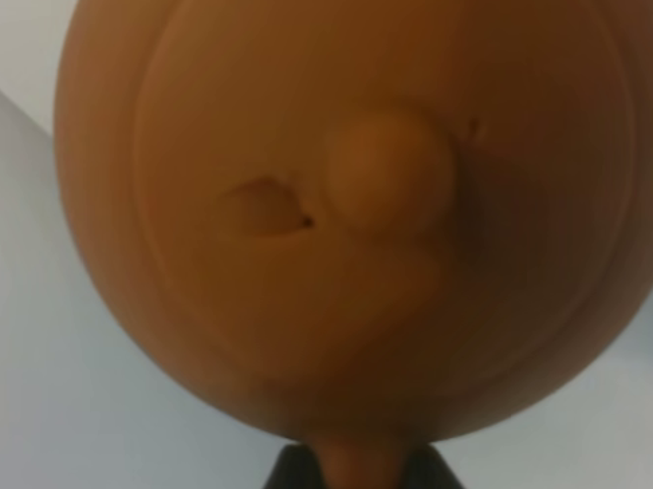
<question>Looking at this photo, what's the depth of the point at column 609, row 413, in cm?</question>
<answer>24.1 centimeters</answer>
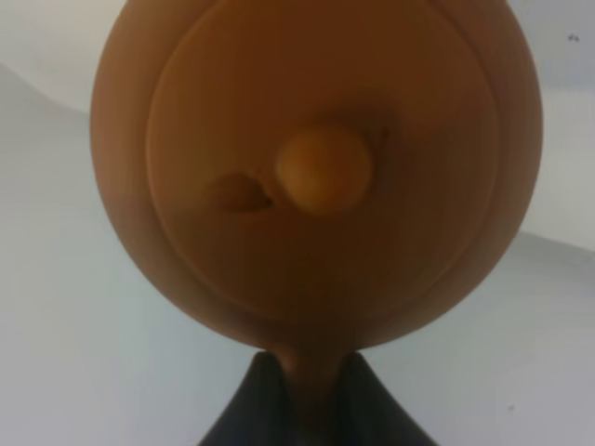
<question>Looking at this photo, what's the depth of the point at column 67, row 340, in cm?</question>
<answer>45.3 centimeters</answer>
